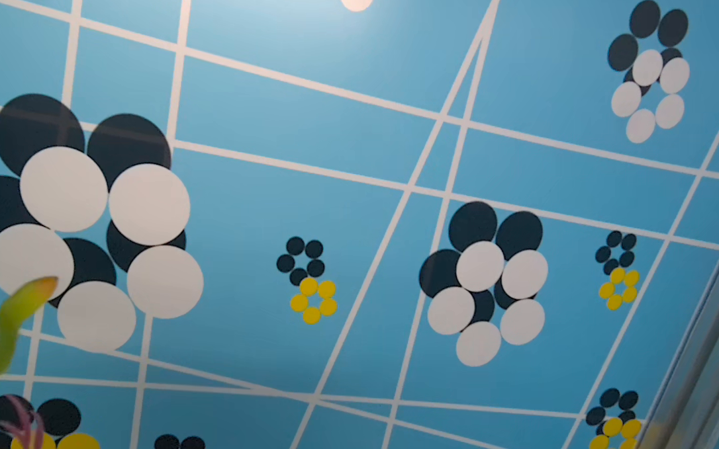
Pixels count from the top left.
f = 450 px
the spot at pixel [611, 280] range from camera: 43.7 cm
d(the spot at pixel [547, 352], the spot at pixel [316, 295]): 22.7 cm
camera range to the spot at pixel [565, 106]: 37.2 cm
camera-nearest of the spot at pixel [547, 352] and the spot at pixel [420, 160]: the spot at pixel [420, 160]
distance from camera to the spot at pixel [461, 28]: 33.0 cm
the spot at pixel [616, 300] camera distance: 44.6 cm
